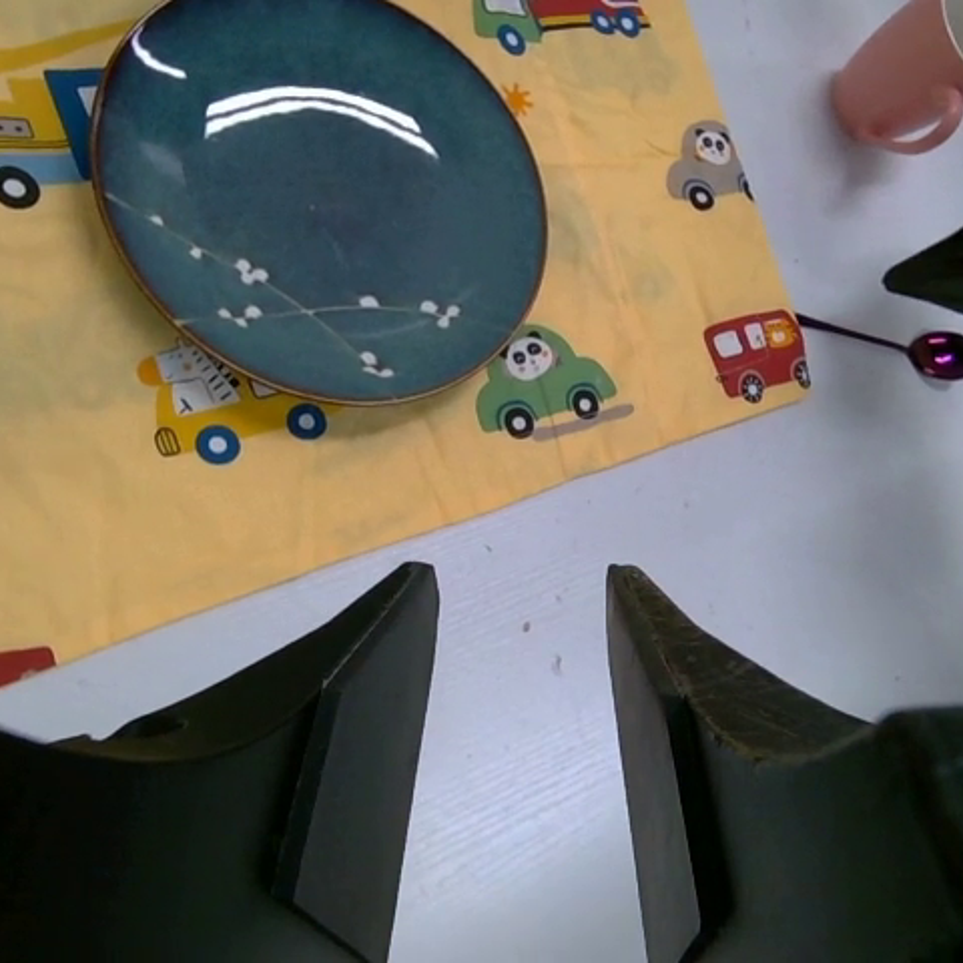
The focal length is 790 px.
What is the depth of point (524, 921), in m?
0.397
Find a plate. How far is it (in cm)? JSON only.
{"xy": [322, 221], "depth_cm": 38.5}
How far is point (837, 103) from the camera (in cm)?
58.2
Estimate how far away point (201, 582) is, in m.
0.346
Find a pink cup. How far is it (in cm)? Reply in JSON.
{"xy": [923, 71], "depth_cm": 51.7}
